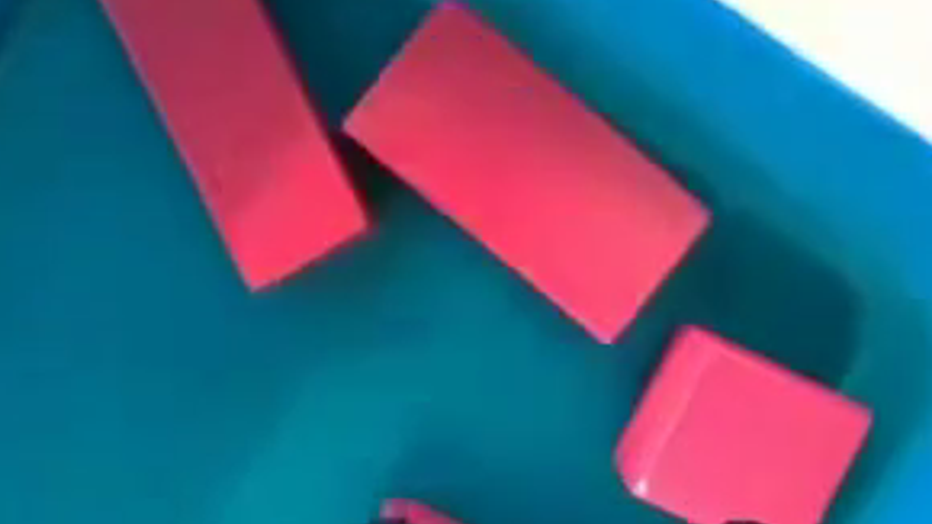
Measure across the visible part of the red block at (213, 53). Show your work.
True span ≈ 2.3 cm
Opposite edges: (147, 88), (270, 24)
Span in the image = √((270 − 147)² + (88 − 24)²) = 139 px
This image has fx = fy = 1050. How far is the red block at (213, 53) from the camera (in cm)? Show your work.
Depth = focal length × true span / span in the image = 1050 × 2.3 / 139 = 17.4 cm
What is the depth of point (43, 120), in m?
0.191
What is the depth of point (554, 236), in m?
0.180
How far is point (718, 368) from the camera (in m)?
0.170
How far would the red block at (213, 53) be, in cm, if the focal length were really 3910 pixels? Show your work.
Depth = focal length × true span / span in the image = 3910 × 2.3 / 139 = 64.7 cm
